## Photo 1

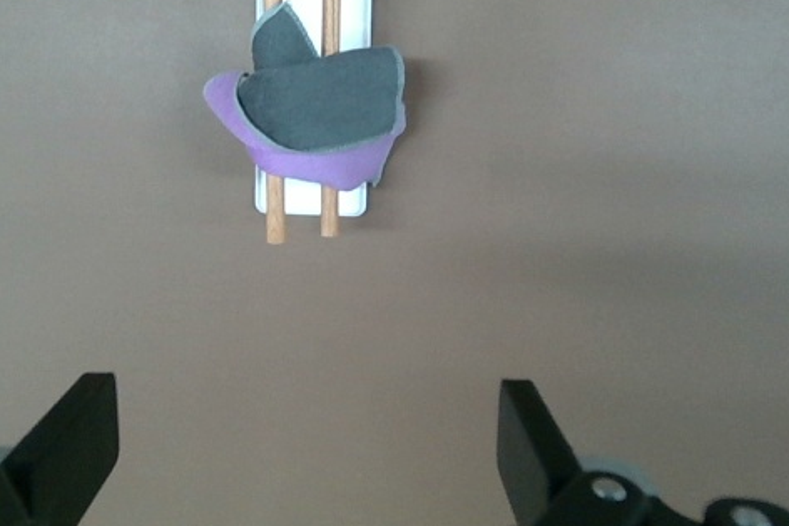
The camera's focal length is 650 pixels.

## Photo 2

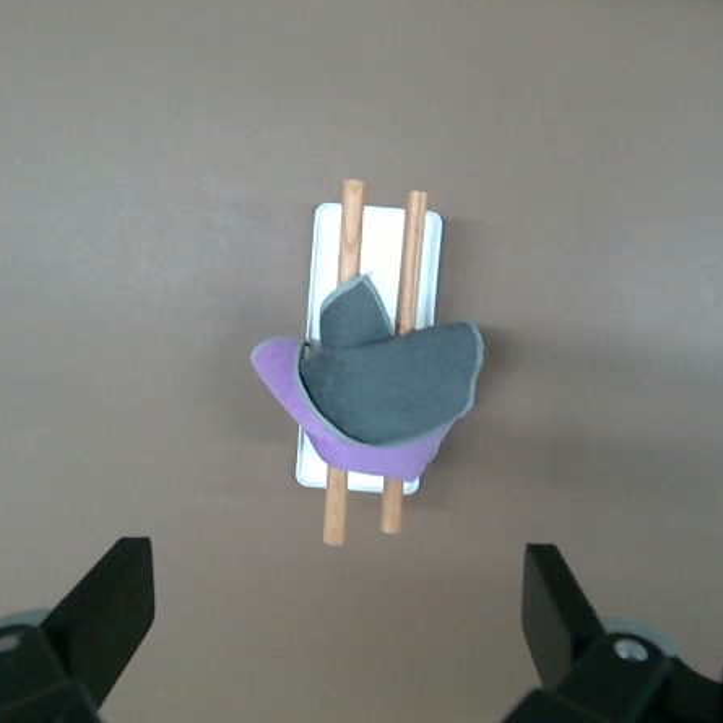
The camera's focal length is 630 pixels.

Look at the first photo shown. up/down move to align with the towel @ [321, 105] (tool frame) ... Up 8.2 cm
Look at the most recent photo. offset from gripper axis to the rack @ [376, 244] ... Right 0.6 cm, up 11.0 cm
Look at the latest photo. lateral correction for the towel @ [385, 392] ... Right
